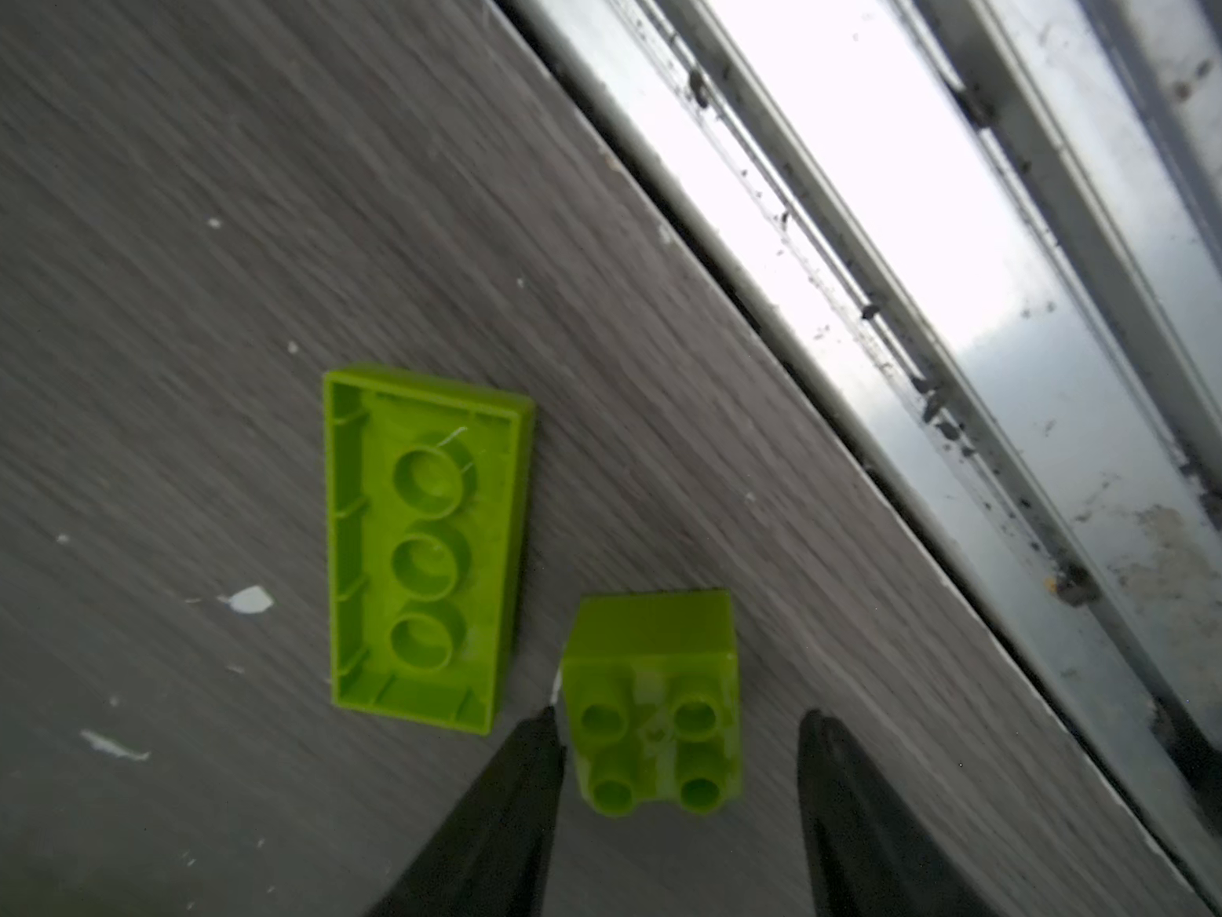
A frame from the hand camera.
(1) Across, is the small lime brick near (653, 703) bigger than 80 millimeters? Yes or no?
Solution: No
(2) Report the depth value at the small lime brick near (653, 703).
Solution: About 9.4 centimeters
